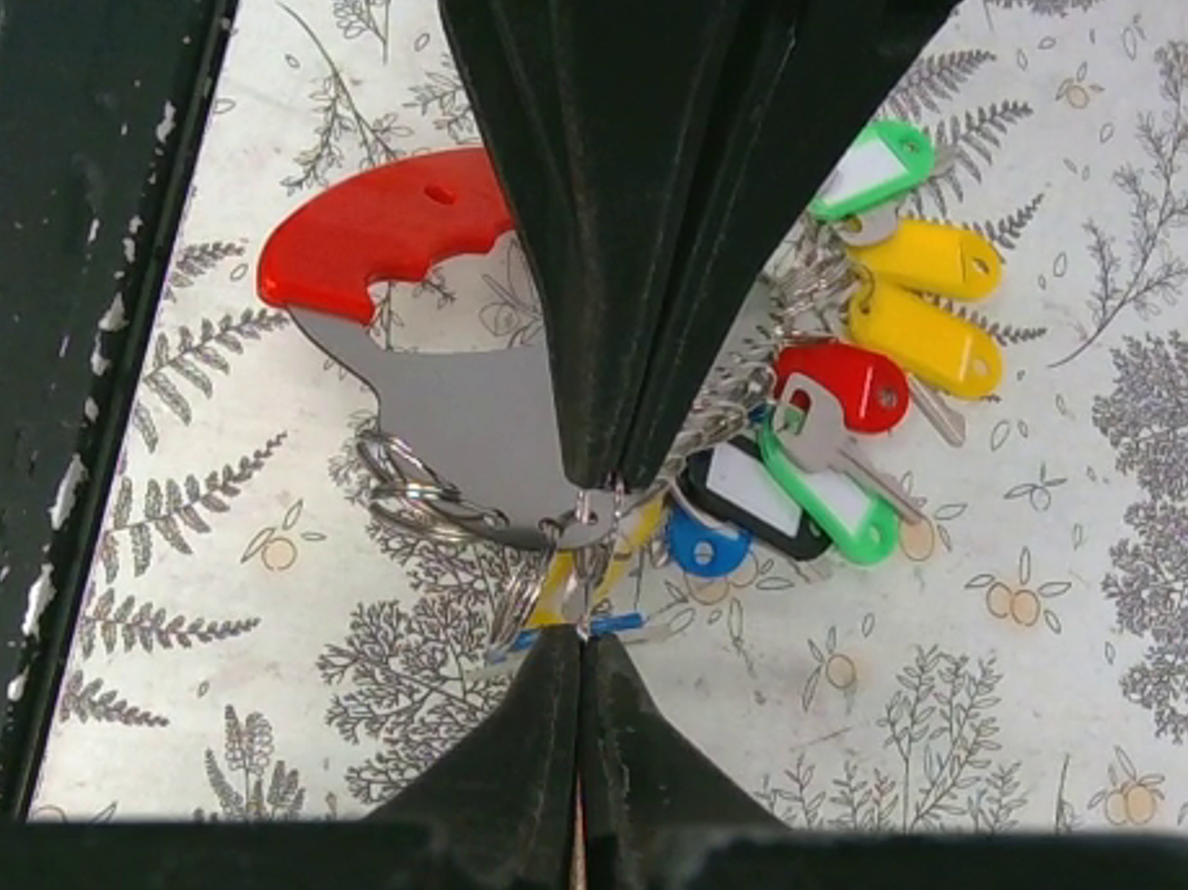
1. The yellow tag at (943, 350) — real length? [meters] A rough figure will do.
I'd say 0.04 meters.
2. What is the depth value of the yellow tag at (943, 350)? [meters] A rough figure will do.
Roughly 0.27 meters.
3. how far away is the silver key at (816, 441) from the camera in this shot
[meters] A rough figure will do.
It's 0.26 meters away.
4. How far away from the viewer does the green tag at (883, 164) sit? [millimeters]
It's roughly 276 millimeters from the lens.
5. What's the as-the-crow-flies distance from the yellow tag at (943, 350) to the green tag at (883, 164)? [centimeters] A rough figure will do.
Approximately 5 centimeters.
